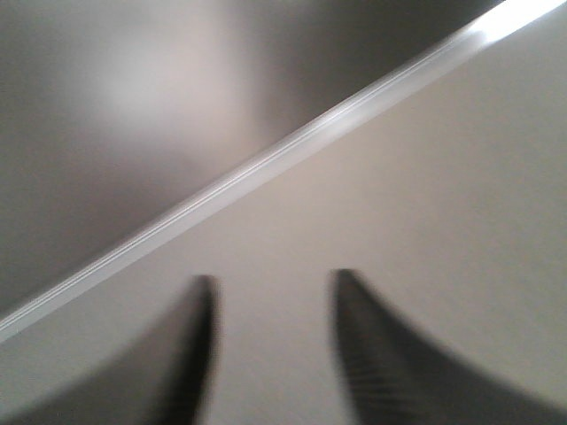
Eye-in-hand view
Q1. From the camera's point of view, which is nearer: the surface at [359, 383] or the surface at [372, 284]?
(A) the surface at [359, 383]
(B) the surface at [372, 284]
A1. A

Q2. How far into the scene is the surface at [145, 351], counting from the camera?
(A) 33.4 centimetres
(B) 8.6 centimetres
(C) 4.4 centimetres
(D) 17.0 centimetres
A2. B

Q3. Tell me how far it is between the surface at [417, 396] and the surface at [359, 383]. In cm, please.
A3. 1.2 centimetres

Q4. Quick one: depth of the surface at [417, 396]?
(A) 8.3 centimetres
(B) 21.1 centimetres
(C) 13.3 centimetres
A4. A

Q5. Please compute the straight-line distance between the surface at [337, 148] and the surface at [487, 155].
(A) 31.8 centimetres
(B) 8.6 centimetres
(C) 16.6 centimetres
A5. C

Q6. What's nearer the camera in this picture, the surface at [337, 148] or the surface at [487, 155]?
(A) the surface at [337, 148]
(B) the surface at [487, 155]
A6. B

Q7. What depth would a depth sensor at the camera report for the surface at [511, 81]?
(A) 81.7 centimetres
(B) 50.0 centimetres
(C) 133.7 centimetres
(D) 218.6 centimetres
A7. B

